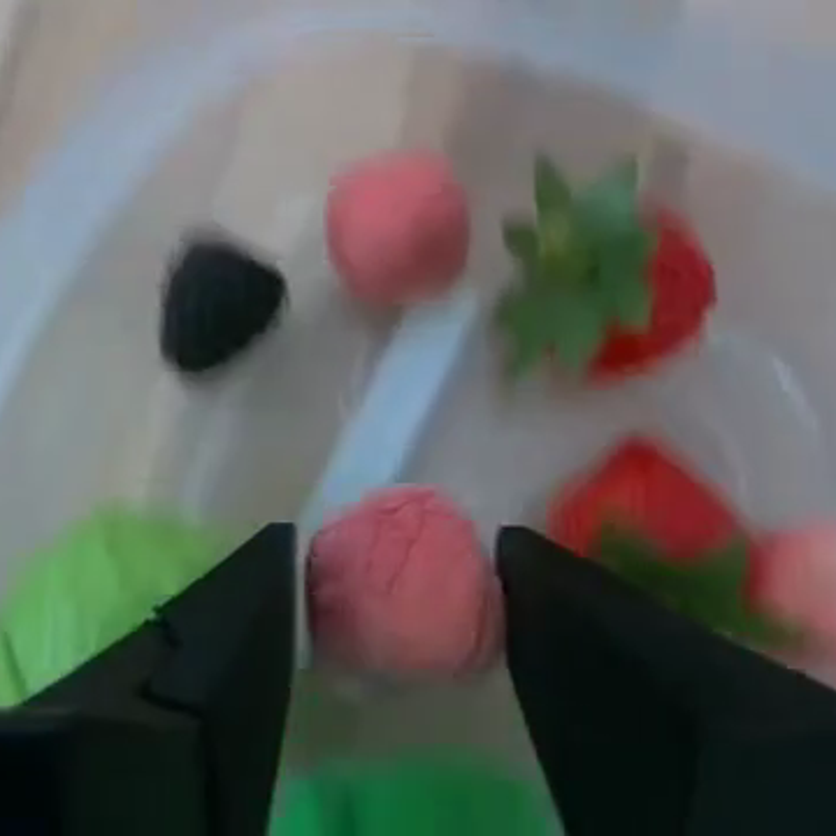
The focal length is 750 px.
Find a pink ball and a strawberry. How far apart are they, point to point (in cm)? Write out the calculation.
Pink ball: at (398, 579), depth ≈ 9.4 cm
Strawberry: at (616, 277), depth ≈ 12.2 cm
Difference across the image ≈ 5.8 cm
Depth difference = 12.2 - 9.4 = 2.8 cm
Straight-line distance = sqrt(difference across the image^2 + depth difference^2) = sqrt(5.8^2 + 2.8^2) = 6.4 cm
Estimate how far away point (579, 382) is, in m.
0.150
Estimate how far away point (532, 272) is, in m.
0.135
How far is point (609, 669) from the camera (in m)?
0.071
